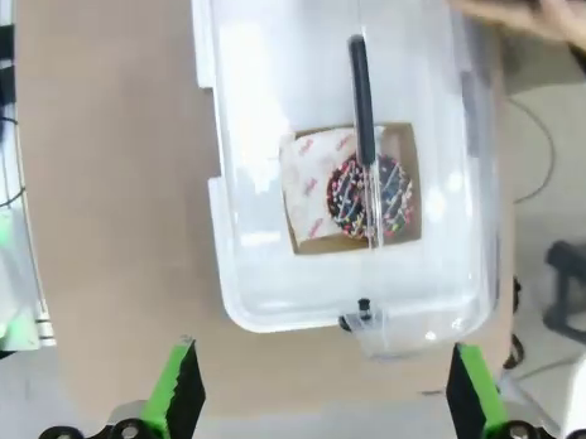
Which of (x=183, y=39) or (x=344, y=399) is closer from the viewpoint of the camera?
(x=183, y=39)

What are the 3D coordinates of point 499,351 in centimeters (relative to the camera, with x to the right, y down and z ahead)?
(27.7, 17.4, 55.5)

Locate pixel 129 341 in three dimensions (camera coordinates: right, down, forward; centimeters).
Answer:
(-20.5, 15.0, 53.5)

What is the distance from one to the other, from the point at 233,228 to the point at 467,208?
27.4 cm

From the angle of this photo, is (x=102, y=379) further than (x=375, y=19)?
Yes

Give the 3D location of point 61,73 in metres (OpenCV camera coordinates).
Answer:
(-0.280, -0.180, 0.491)

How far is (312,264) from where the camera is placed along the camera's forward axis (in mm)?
524

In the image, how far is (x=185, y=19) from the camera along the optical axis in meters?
0.49

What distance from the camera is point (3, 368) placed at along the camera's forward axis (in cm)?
153.4

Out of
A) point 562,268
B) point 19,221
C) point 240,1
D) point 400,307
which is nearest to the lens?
point 240,1

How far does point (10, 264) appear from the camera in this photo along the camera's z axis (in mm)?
654

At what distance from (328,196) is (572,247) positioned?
1425 mm

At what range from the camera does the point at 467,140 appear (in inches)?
19.83

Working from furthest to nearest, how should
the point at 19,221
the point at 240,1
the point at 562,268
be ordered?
the point at 562,268, the point at 19,221, the point at 240,1

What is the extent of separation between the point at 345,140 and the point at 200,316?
0.27 m

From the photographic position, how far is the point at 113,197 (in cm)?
51.2

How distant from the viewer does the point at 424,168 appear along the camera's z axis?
0.51 metres

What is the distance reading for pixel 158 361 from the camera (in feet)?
1.77

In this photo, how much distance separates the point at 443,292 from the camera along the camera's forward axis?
0.53 m

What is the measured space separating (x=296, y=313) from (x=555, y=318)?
1440 mm

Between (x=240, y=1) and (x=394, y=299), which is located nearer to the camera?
(x=240, y=1)

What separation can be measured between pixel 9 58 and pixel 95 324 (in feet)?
1.48

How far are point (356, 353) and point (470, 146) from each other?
286mm
